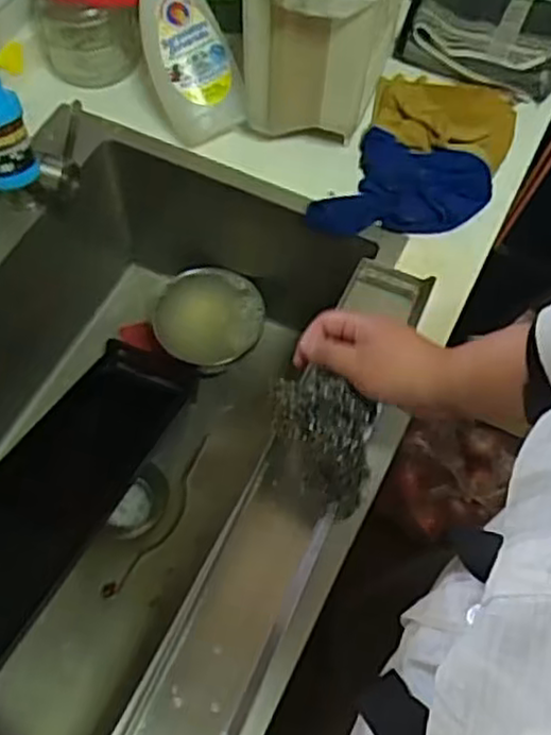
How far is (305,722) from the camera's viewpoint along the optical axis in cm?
86.7

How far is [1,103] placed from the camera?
513 millimetres

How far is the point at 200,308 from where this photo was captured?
3.065 ft

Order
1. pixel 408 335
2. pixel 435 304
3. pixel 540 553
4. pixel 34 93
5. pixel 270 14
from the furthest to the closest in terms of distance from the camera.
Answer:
pixel 34 93
pixel 435 304
pixel 270 14
pixel 408 335
pixel 540 553

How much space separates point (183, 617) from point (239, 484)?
0.939ft

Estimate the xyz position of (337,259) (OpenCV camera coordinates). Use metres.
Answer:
(0.086, -0.150, 1.077)

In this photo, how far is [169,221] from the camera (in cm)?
99.1

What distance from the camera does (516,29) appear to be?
3.261 ft

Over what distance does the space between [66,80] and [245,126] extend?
0.729 feet

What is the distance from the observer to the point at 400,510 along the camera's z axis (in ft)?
4.726

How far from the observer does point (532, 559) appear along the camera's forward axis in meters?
0.274

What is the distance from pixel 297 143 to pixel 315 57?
0.134 meters

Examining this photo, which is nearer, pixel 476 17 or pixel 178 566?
pixel 178 566

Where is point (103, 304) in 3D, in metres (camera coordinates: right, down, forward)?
(-0.235, -0.082, 1.006)

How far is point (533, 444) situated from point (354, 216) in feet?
1.819

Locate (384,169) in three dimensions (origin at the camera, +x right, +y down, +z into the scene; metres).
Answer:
(0.121, -0.219, 0.861)

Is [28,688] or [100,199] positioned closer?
[28,688]

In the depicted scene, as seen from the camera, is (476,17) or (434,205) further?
(476,17)

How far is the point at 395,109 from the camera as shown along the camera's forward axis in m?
0.924

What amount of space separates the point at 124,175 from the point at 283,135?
0.658 feet

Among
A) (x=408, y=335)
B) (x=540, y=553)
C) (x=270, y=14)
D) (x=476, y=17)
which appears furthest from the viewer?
(x=476, y=17)

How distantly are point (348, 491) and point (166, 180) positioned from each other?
515mm

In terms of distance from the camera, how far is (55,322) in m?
0.967
